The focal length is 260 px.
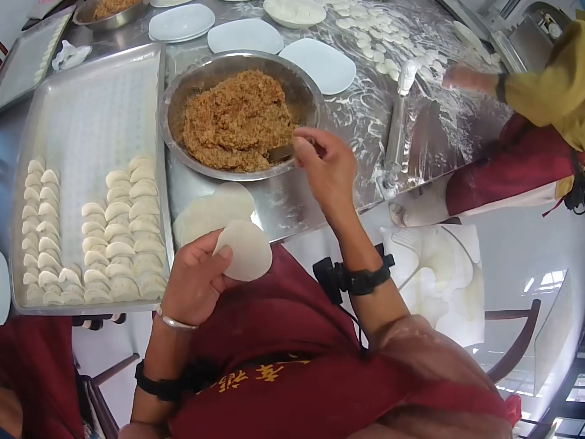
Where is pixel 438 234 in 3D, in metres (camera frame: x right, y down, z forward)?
(0.410, 0.045, 0.650)

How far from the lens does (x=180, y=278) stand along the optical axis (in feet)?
0.89

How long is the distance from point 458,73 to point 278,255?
1.999 ft

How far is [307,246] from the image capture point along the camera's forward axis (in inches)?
43.84

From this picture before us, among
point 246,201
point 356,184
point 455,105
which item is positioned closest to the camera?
point 246,201

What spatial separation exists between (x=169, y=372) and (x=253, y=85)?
1.560 ft

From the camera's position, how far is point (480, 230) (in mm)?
1147

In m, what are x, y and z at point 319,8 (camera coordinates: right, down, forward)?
(0.094, -0.590, 0.562)

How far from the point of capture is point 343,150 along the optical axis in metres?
0.32

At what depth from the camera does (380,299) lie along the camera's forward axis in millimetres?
333

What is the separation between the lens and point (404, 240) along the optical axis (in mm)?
635

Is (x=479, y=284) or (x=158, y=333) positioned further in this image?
(x=479, y=284)

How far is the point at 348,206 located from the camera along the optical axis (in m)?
0.33

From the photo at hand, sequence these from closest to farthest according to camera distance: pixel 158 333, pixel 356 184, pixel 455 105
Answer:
pixel 158 333 < pixel 356 184 < pixel 455 105

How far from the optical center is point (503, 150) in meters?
0.54

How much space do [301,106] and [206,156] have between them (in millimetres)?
209

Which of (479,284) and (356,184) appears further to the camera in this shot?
(479,284)

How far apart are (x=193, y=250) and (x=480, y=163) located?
775 millimetres

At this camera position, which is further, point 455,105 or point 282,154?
point 455,105

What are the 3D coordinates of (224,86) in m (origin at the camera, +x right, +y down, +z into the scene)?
(-0.112, -0.226, 0.394)

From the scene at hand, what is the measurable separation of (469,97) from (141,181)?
990 millimetres

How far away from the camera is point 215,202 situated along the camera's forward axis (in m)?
0.44

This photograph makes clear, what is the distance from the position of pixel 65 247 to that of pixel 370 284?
0.54 metres
